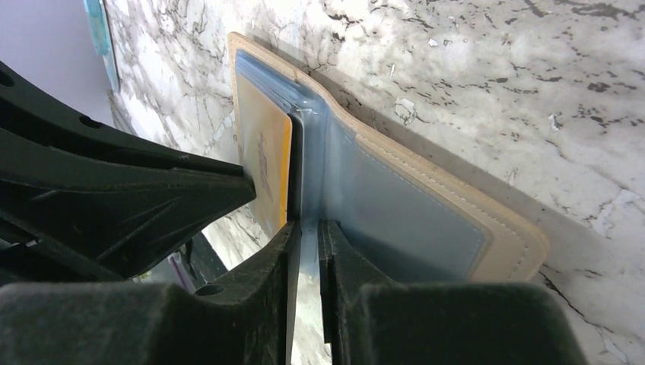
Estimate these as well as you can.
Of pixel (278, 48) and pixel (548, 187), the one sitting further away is pixel (278, 48).
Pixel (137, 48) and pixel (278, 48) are 283 mm apart.
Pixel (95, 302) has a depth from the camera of 32 mm.
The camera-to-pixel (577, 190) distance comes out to 75 mm.
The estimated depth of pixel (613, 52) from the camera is 64 mm.
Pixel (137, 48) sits 351 mm from the camera.
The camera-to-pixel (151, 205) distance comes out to 154 mm.
